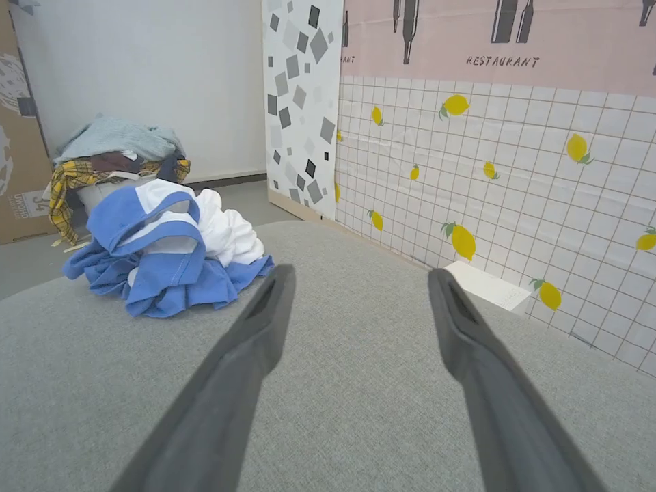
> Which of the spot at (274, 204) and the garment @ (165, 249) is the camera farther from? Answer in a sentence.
Checking the spot at (274, 204) against the garment @ (165, 249), the farther from the camera turns out to be the spot at (274, 204).
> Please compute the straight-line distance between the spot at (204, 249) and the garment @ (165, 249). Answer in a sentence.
The vector from the spot at (204, 249) to the garment @ (165, 249) has a length of 4.4 cm.
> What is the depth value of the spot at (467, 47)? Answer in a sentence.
The spot at (467, 47) has a depth from the camera of 77.8 cm.
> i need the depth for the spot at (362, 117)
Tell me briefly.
The spot at (362, 117) sits 109.8 cm from the camera.
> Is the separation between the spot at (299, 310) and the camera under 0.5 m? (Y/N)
Y
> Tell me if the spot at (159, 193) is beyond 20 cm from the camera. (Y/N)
Y
